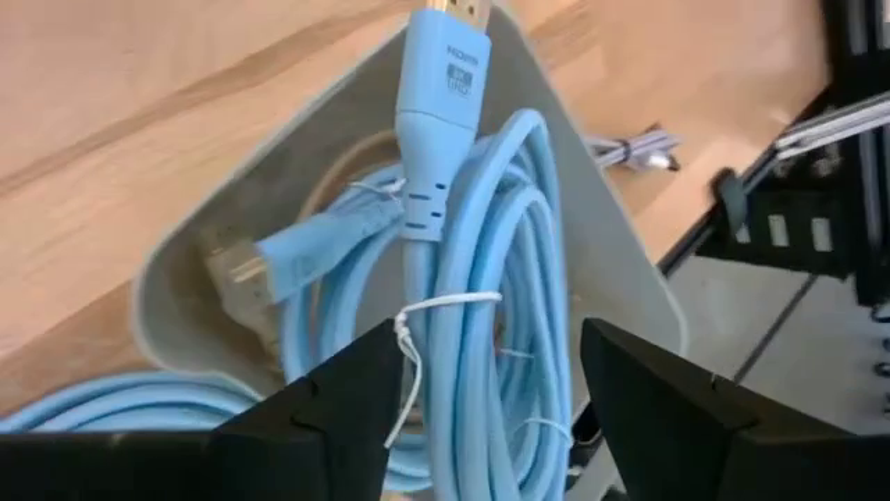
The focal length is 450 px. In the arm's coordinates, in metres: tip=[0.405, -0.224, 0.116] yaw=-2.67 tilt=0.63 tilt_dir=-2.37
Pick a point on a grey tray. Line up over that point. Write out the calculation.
Grey tray: pixel (611, 238)
Where the gripper would land: (326, 261)
Gap right in the image ~ 0.105 m
Gap up in the image ~ 0.009 m
Image right, in the arm's axes = (cos(yaw), sin(yaw)) = (cos(-2.67), sin(-2.67)) = (-0.891, -0.454)
Image up, in the arm's axes = (-sin(yaw), cos(yaw)) = (0.454, -0.891)
Move = gap right * image right + gap up * image up = 0.105 * (-0.891, -0.454) + 0.009 * (0.454, -0.891) = (-0.089, -0.056) m
New position = tip + move = (0.405, -0.224) + (-0.089, -0.056) = (0.316, -0.280) m
Length of the move = sqrt((-0.089)**2 + (-0.056)**2) = 0.105 m
Lined up before the move (within 0.02 m)? 0.105 >= 0.02, so no
